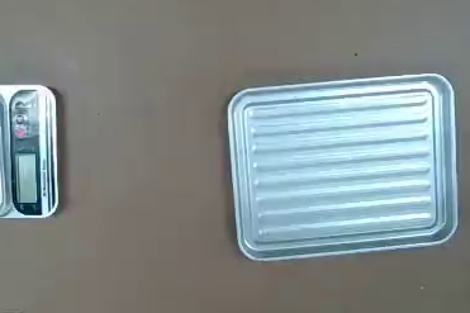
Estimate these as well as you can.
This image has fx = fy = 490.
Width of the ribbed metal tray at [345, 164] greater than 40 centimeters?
no

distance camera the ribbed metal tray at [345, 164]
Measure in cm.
56.8 centimeters

